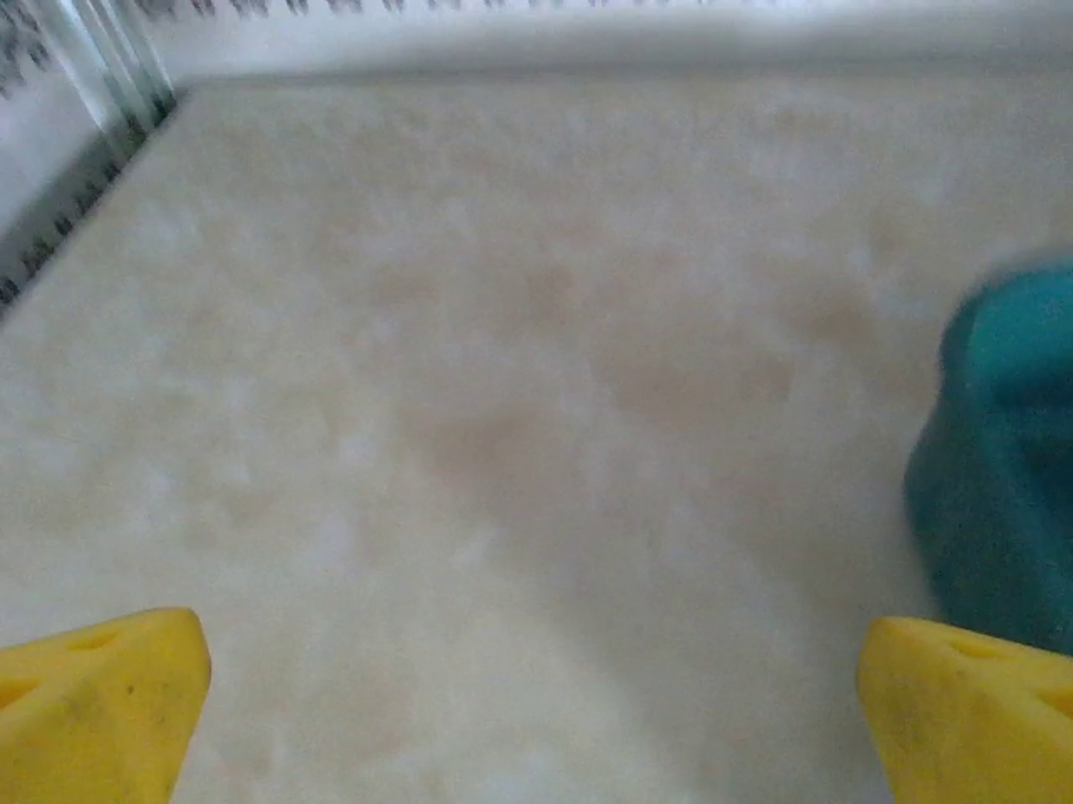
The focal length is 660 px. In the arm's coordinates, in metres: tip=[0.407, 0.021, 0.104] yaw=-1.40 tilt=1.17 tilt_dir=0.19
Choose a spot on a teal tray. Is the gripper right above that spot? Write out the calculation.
Teal tray: at (990, 476)
Spot straight below the gripper: (543, 785)
Offset right in the picture ≈ 0.095 m
Offset up in the picture ≈ 0.045 m
Picture right, in the arm's axes = (cos(yaw), sin(yaw)) = (cos(-1.40), sin(-1.40)) = (0.170, -0.985)
Picture up, in the arm's axes = (-sin(yaw), cos(yaw)) = (0.985, 0.170)
Move = offset right × picture right + offset up × picture up = 0.095 × (0.170, -0.985) + 0.045 × (0.985, 0.170) = (0.060, -0.086) m
Target = tip + move = (0.407, 0.021) + (0.060, -0.086) = (0.467, -0.065) m
Distance to move = √(0.060² + (-0.086)²) = 0.105 m
Lined up (within 0.02 m)? 0.105 ≥ 0.02, so no
